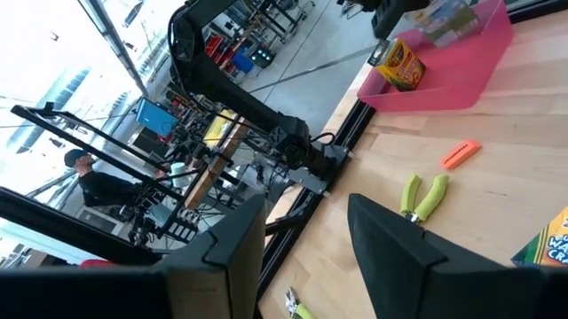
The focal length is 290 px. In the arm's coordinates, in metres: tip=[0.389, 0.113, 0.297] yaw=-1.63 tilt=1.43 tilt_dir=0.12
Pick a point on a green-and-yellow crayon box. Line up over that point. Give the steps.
Green-and-yellow crayon box: at (545, 252)
Where the gripper would land: below the image
Offset right in the image ≈ 0.030 m
Offset up in the image ≈ 0.098 m
Image right, in the arm's axes = (cos(yaw), sin(yaw)) = (cos(-1.63), sin(-1.63)) = (-0.059, -0.998)
Image up, in the arm's axes = (-sin(yaw), cos(yaw)) = (0.998, -0.059)
Move = offset right × image right + offset up × image up = 0.030 × (-0.059, -0.998) + 0.098 × (0.998, -0.059) = (0.096, -0.036) m
New position = tip + move = (0.389, 0.113) + (0.096, -0.036) = (0.485, 0.077) m
Distance to move = √(0.096² + (-0.036)²) = 0.103 m
Lined up before moving (within 0.02 m)? 0.103 ≥ 0.02, so no
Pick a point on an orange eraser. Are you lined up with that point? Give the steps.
Orange eraser: at (468, 146)
Where the gripper would land: below the image
Offset right in the image ≈ 0.049 m
Offset up in the image ≈ 0.280 m
Image right, in the arm's axes = (cos(yaw), sin(yaw)) = (cos(-1.63), sin(-1.63)) = (-0.059, -0.998)
Image up, in the arm's axes = (-sin(yaw), cos(yaw)) = (0.998, -0.059)
Move = offset right × image right + offset up × image up = 0.049 × (-0.059, -0.998) + 0.280 × (0.998, -0.059) = (0.277, -0.065) m
New position = tip + move = (0.389, 0.113) + (0.277, -0.065) = (0.666, 0.048) m
Distance to move = √(0.277² + (-0.065)²) = 0.285 m
Lined up (within 0.02 m)? 0.285 ≥ 0.02, so no
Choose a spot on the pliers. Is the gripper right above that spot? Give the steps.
Pliers: at (417, 213)
Where the gripper would land: below the image
Offset right in the image ≈ -0.061 m
Offset up in the image ≈ 0.225 m
Image right, in the arm's axes = (cos(yaw), sin(yaw)) = (cos(-1.63), sin(-1.63)) = (-0.059, -0.998)
Image up, in the arm's axes = (-sin(yaw), cos(yaw)) = (0.998, -0.059)
Move = offset right × image right + offset up × image up = -0.061 × (-0.059, -0.998) + 0.225 × (0.998, -0.059) = (0.228, 0.048) m
New position = tip + move = (0.389, 0.113) + (0.228, 0.048) = (0.617, 0.161) m
Distance to move = √(0.228² + 0.048²) = 0.233 m
Lined up (within 0.02 m)? 0.233 ≥ 0.02, so no
